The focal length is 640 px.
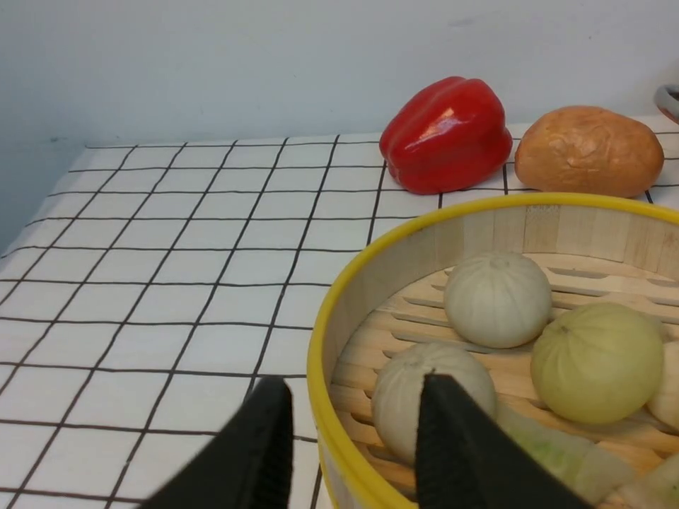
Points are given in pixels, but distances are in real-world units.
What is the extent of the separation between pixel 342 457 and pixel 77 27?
47.0 cm

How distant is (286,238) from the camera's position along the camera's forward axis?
0.44 m

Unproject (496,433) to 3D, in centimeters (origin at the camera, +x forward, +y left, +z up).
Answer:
(9.2, -2.3, -2.6)

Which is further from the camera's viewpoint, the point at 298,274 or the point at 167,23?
the point at 167,23

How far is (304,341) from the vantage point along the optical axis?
0.36 meters

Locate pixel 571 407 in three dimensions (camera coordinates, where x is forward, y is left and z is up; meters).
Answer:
(0.253, -0.092, -0.061)

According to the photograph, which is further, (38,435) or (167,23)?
(167,23)

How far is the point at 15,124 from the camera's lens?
1.952ft

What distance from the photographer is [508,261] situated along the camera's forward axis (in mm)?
291

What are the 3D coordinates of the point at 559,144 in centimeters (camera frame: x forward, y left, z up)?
(41.1, -14.1, 7.1)

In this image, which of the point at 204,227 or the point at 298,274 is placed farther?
the point at 204,227

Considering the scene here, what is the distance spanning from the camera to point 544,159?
418 mm

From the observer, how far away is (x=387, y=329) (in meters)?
0.32

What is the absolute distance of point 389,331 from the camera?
31.8 centimetres

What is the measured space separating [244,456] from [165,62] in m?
0.52

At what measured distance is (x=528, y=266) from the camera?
291 mm

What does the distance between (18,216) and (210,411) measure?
442mm

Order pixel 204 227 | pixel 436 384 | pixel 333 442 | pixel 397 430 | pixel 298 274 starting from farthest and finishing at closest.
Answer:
1. pixel 204 227
2. pixel 298 274
3. pixel 397 430
4. pixel 333 442
5. pixel 436 384

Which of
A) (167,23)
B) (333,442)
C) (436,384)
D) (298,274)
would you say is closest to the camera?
(436,384)

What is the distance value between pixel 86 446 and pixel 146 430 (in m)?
0.03

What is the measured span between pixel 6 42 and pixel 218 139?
0.19 meters

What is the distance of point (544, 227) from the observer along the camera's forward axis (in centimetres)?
34.2

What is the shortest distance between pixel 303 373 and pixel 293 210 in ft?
0.55
